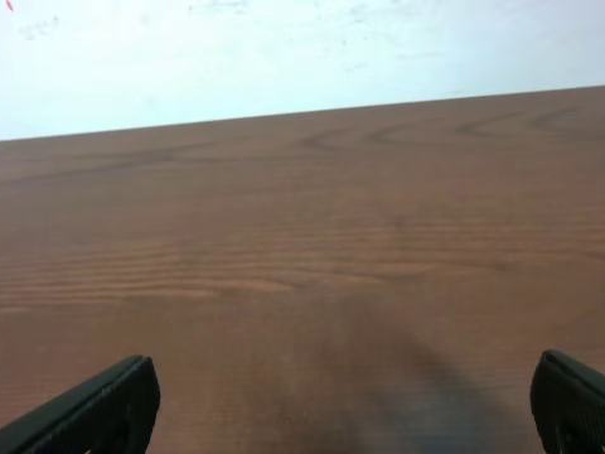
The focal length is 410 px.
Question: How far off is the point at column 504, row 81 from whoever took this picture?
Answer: 0.585 m.

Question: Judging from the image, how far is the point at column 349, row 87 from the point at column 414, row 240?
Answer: 0.335 m.

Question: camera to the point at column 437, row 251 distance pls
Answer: 0.336 m.

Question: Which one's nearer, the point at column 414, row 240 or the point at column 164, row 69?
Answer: The point at column 414, row 240.

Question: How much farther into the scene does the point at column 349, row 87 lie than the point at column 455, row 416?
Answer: 0.377 m.

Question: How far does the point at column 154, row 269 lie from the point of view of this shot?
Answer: 0.371 m.

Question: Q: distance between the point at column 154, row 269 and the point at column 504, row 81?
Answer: 0.545 m.

